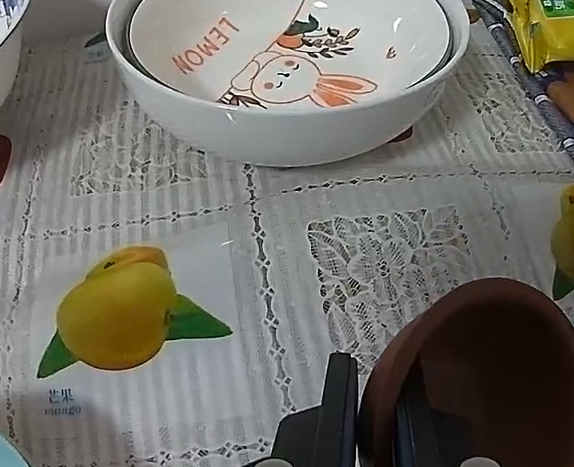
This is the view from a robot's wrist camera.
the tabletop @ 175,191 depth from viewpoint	27cm
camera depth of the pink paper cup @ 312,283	not in frame
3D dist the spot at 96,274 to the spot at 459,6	24cm
